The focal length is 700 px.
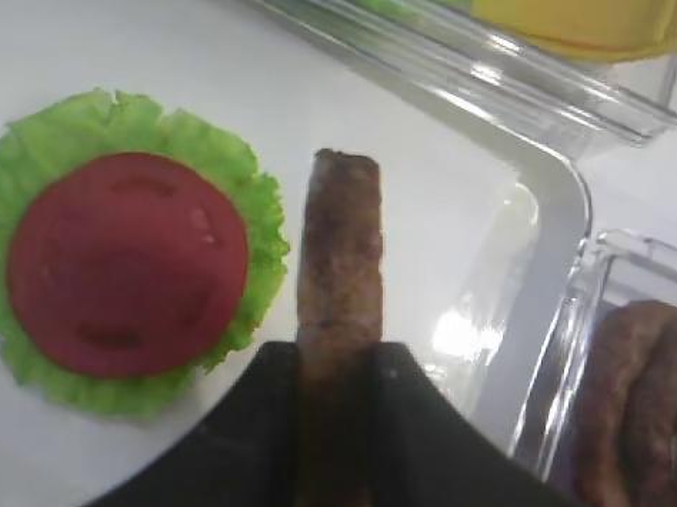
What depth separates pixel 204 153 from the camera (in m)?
0.276

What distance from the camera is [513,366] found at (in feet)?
0.972

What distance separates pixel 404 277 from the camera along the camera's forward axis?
0.304m

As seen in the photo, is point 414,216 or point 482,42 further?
point 414,216

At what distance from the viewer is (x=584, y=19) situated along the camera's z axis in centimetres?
29.7

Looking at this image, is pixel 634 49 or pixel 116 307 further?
pixel 634 49

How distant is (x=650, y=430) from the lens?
260 mm

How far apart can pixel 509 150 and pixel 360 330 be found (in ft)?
0.724

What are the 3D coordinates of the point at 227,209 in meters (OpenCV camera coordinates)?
(-0.043, -0.017, 0.268)

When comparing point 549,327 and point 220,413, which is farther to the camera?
point 549,327

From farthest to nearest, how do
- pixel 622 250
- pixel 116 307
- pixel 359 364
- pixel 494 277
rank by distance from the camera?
1. pixel 494 277
2. pixel 622 250
3. pixel 116 307
4. pixel 359 364

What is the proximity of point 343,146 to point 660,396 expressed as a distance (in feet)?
0.528

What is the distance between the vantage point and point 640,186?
1.106 feet

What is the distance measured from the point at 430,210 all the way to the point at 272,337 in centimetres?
9.0

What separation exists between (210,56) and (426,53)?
0.091 metres

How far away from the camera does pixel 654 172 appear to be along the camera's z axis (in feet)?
1.116

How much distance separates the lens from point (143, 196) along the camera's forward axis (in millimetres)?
260

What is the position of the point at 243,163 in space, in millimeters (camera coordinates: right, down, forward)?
(-38, -36, 280)

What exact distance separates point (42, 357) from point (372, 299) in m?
0.176

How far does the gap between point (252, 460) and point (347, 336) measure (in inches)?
1.53

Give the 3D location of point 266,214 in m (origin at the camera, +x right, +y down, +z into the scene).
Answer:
(-0.029, -0.015, 0.277)

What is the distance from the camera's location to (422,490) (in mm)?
72

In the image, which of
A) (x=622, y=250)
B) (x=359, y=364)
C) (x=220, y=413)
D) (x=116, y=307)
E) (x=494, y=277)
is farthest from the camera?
(x=494, y=277)
